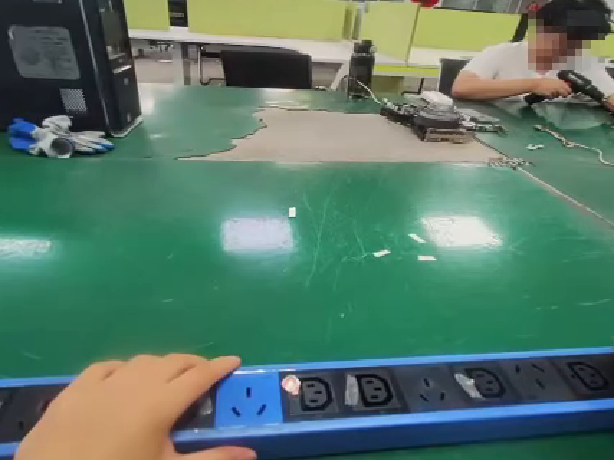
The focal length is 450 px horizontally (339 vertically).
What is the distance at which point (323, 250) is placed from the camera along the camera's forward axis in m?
0.57

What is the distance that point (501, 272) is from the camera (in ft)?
1.81

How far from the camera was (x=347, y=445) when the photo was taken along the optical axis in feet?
1.01

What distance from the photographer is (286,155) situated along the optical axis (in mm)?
907

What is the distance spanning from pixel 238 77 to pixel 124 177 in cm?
144.2

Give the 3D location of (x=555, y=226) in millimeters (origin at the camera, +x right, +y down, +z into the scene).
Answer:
(380, -9, 687)

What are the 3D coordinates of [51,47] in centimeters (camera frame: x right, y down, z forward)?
(-47.2, -45.1, 81.0)

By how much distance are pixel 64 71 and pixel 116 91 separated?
10.2cm

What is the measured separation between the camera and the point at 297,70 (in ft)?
6.53

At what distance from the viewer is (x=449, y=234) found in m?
0.63

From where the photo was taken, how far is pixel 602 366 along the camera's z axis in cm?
36.5

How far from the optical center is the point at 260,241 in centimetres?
58.3

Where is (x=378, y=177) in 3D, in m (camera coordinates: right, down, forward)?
(0.132, -0.133, 0.821)

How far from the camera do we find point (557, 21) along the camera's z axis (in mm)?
1498
